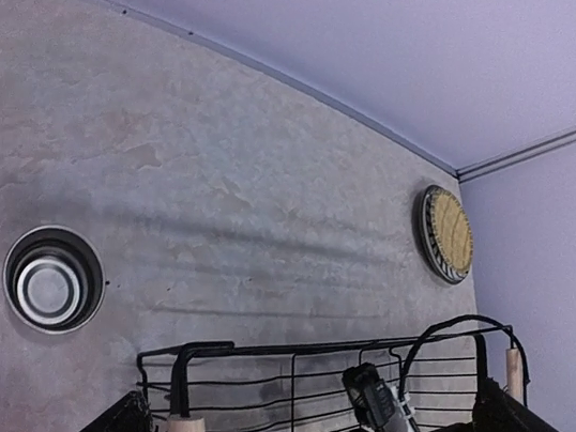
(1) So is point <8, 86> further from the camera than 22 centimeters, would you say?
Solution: Yes
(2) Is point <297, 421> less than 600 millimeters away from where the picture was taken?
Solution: Yes
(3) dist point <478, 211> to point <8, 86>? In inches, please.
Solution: 40 inches
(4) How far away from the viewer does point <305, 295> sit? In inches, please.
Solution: 19 inches
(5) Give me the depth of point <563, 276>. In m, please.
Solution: 0.71 meters
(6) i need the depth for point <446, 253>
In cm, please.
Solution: 69 centimeters
